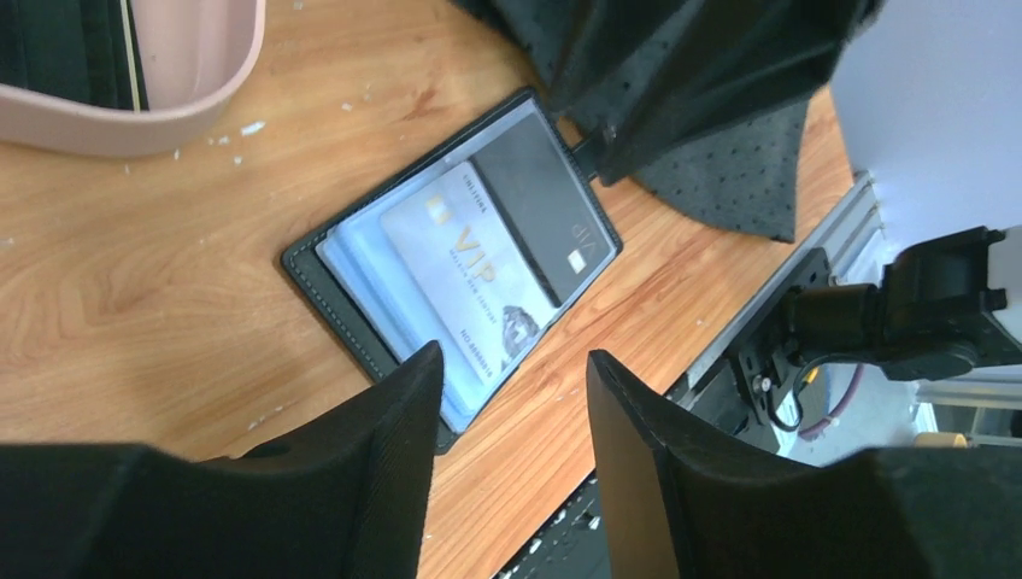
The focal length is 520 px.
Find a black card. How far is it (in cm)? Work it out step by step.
Position in the image: (541, 198)
Opposite edges: (506, 132), (586, 279)
Size in the image = √((586 - 506)² + (279 - 132)²) = 167 px
Physical size ≈ 8.5 cm
Distance = focal length × physical size / size in the image = 520 × 8.5 / 167 = 26.5 cm
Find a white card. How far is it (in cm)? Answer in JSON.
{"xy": [464, 272], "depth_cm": 22.6}
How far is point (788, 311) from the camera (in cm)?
41.6
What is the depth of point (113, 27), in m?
0.148
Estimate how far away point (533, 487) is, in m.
0.253
